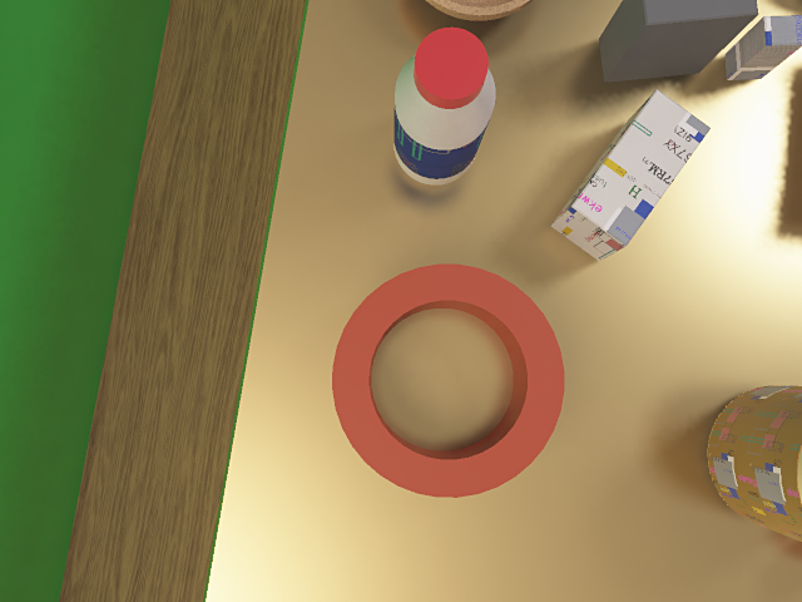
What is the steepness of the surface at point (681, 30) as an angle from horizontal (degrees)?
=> 90 degrees
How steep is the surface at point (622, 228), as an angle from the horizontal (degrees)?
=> 0 degrees
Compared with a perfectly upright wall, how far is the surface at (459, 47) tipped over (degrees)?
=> 90 degrees
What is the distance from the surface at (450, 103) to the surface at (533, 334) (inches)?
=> 5 in
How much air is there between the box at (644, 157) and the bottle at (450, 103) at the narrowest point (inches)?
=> 2 in
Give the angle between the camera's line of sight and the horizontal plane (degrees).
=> 85 degrees
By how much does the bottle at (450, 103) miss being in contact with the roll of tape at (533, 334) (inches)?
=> 2 in
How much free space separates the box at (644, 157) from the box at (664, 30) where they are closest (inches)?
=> 1 in
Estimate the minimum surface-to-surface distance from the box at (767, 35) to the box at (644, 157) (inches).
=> 2 in
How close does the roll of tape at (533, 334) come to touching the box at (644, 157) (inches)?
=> 2 in
